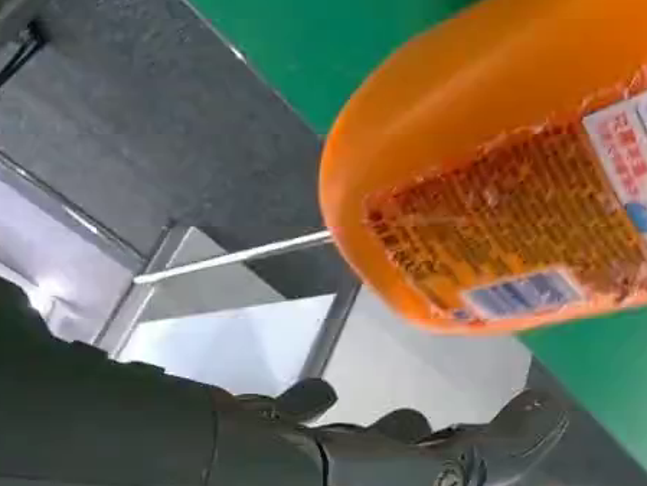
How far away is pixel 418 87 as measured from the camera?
14.3cm

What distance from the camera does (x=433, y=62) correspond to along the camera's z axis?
0.469ft

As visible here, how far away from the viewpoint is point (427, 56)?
0.148 m

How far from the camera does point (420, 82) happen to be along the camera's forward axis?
5.64 inches
